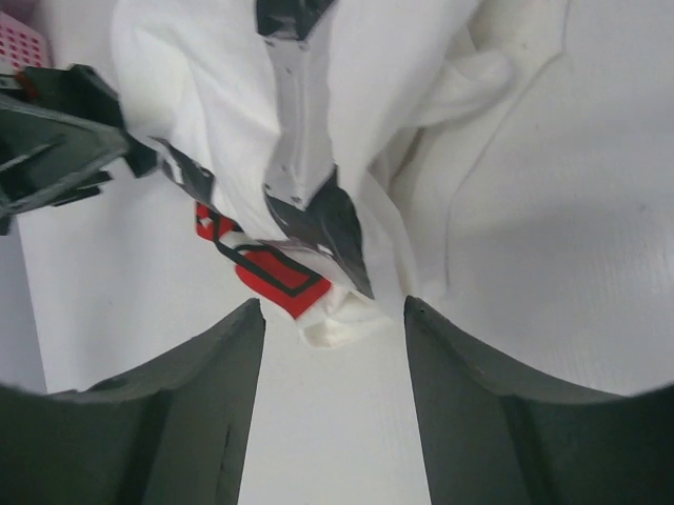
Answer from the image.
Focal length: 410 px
- Who is nearer to the camera, the surface at (405, 216) or the surface at (639, 208)?
- The surface at (639, 208).
- Do you think the surface at (166, 197) or the surface at (457, 180) is closer to the camera?
- The surface at (457, 180).
- Less than 100 mm between the lens and the surface at (572, 39)? (Y/N)
- N.
